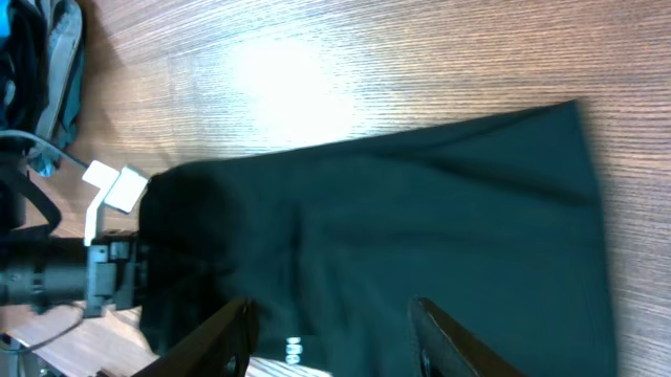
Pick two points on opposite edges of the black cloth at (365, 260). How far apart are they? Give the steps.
Actual size ≈ 35.6 cm
Endpoints: (149, 282), (602, 237)
Size in pixels = √((602 − 149)² + (282 − 237)²) = 455 px
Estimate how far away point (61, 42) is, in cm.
40.3
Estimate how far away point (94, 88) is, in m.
0.432
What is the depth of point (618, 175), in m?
0.185
